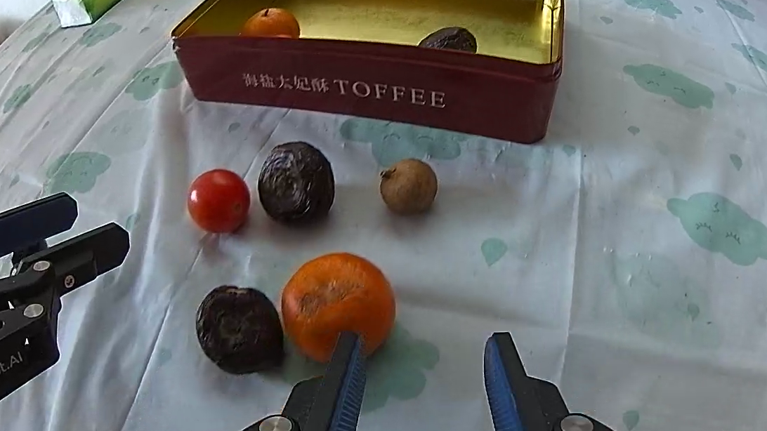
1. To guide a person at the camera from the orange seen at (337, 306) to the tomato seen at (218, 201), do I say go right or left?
left
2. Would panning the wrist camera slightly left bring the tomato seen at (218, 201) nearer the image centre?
yes
